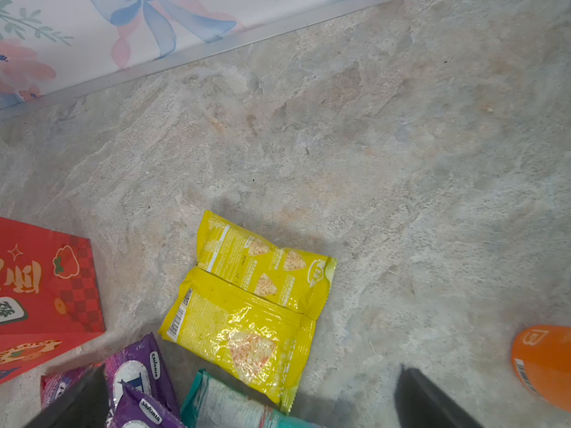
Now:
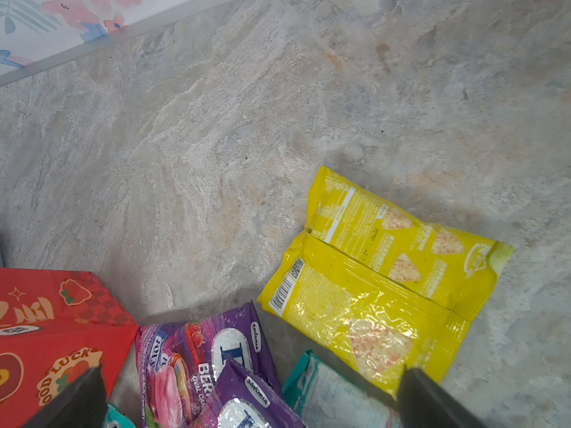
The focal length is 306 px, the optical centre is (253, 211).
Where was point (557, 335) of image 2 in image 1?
[376, 322]
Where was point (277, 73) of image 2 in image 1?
[174, 136]
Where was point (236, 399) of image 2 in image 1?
[130, 421]
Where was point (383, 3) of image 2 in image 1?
[250, 85]
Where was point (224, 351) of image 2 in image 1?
[124, 383]
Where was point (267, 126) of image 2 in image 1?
[166, 180]
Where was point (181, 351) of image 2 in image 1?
hidden
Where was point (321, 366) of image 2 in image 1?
[211, 381]
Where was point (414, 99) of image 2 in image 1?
[275, 155]
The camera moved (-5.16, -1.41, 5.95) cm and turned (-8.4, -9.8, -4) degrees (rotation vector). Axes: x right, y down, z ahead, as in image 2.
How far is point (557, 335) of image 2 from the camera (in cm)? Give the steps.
Same point in image 1: (376, 322)
Lens distortion: small, but non-square pixels can throw off triangulation
Depth by eye ≈ 20.3 cm
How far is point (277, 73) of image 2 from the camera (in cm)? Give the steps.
Same point in image 1: (174, 136)
Lens distortion: small, but non-square pixels can throw off triangulation
Depth by eye ≈ 32.1 cm
